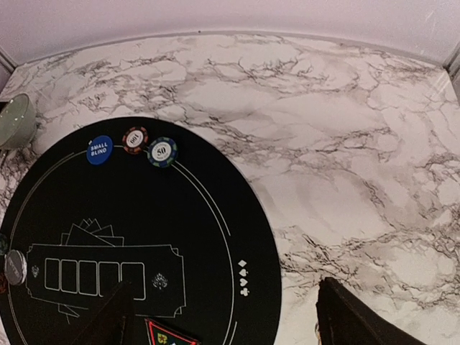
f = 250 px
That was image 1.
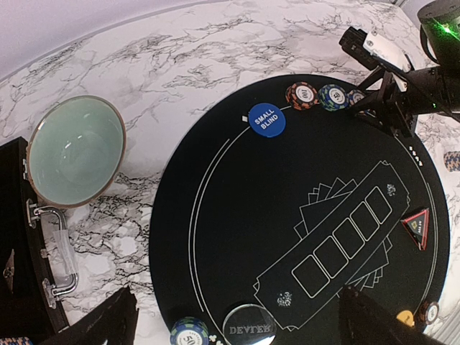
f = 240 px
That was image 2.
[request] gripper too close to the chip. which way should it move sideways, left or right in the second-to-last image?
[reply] Right.
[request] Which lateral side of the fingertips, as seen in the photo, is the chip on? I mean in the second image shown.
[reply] Right.
